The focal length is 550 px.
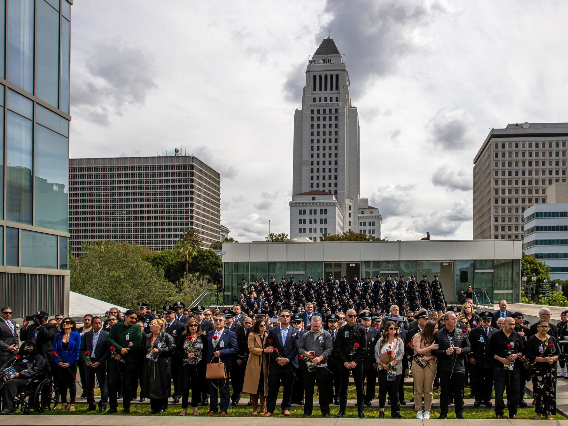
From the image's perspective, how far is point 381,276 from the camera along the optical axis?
35410 millimetres

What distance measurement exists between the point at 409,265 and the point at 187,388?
89.6 feet

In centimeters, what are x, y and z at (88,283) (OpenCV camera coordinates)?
(-1686, 609, 4731)

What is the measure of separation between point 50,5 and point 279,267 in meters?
21.4

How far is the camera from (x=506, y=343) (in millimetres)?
9482

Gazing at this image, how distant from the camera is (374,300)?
85.6 feet

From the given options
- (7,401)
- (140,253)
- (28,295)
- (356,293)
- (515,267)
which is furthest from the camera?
(140,253)

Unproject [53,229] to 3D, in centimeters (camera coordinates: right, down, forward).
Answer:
(-859, 61, 2045)

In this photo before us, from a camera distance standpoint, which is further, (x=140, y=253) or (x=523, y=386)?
(x=140, y=253)

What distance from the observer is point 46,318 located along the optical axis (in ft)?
39.5

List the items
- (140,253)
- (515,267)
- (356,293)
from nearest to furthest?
(356,293) < (515,267) < (140,253)

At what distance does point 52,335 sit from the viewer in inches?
421

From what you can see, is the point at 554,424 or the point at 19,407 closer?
the point at 554,424

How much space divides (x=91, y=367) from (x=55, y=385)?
103 cm

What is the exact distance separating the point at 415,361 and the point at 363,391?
6.50ft

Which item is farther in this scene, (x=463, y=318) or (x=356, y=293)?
(x=356, y=293)

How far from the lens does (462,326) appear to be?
1003cm

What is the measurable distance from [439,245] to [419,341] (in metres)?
26.7

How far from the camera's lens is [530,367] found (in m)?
9.34

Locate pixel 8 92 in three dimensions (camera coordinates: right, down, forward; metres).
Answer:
(-9.12, -3.97, 18.12)

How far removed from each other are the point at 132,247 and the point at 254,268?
2926 cm

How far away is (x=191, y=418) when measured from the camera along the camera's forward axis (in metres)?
9.29

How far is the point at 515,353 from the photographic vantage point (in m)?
9.41
